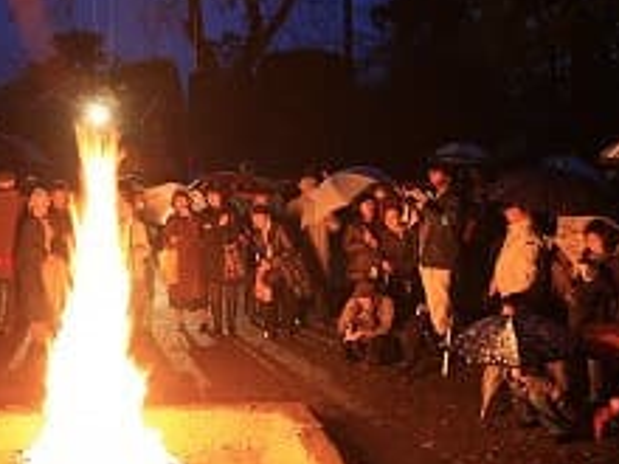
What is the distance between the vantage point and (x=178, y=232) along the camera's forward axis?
14.5 m

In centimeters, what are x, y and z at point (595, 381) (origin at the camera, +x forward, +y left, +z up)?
(1052, -251, -135)

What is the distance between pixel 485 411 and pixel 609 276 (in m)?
1.66

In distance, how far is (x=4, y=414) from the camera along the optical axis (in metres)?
9.30

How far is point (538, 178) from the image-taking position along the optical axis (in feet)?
37.3

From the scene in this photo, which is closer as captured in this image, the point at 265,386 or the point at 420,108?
the point at 265,386

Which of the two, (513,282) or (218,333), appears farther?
(218,333)

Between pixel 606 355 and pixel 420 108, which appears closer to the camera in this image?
pixel 606 355

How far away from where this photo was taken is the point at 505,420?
1074cm

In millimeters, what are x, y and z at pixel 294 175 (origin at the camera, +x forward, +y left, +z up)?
(30625, 475, 1526)

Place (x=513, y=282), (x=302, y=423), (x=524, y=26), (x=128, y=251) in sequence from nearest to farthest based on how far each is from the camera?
(x=302, y=423)
(x=513, y=282)
(x=128, y=251)
(x=524, y=26)

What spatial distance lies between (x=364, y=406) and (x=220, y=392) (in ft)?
4.98

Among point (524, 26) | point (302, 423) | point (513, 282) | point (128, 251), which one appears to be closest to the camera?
point (302, 423)

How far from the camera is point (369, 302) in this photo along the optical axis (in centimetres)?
1310

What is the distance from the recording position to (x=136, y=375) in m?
9.66

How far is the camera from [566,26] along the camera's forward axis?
86.5ft

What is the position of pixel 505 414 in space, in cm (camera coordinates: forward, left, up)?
(1093, -181, -174)

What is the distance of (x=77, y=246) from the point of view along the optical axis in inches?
531

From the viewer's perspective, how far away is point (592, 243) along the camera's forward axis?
10.8 metres

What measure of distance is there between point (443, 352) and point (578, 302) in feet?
9.60

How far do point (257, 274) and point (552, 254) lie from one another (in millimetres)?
4517

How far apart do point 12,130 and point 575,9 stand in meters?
19.6

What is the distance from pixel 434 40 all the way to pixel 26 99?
15754 mm
